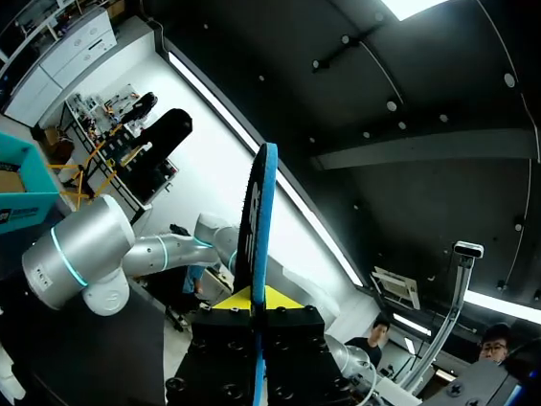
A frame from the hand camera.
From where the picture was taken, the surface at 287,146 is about 3.26m away.
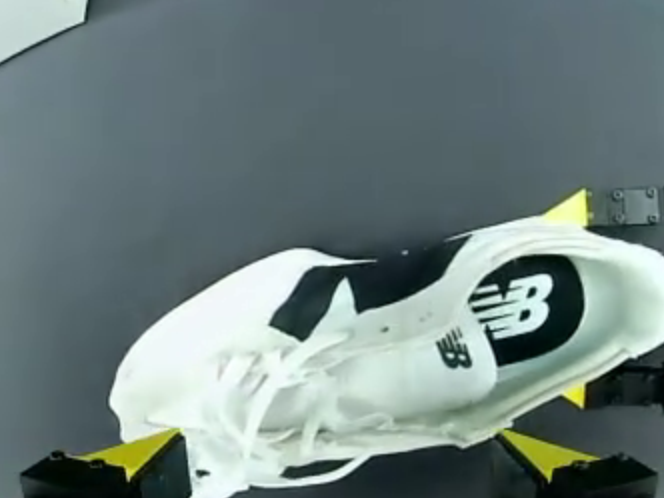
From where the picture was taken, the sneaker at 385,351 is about 0.17m away.
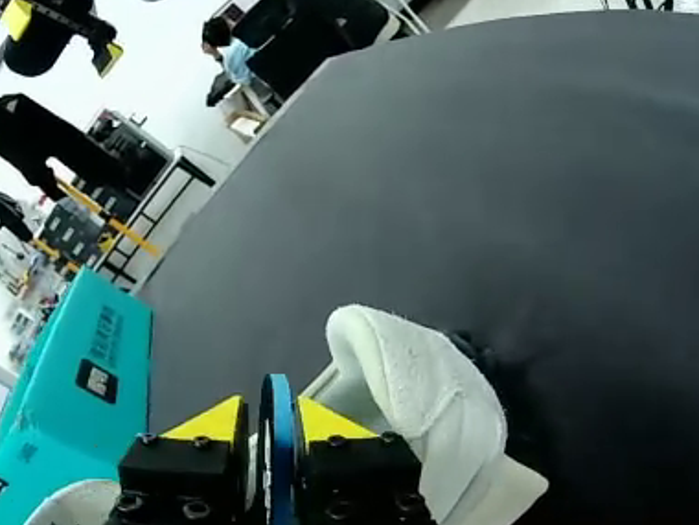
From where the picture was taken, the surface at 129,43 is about 2.29m away.
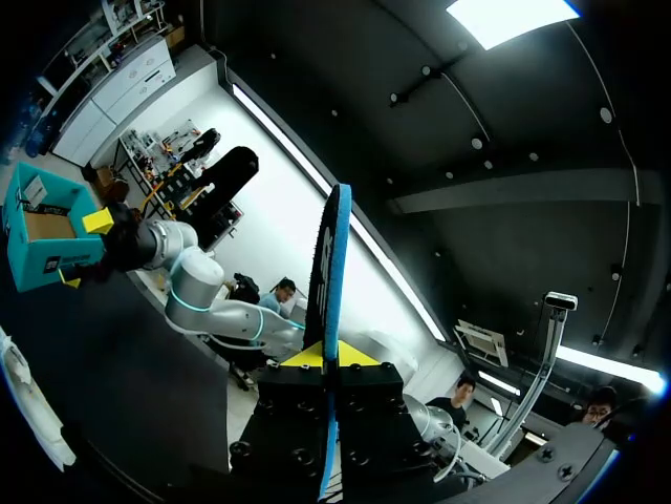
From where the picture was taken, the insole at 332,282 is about 0.10m away.
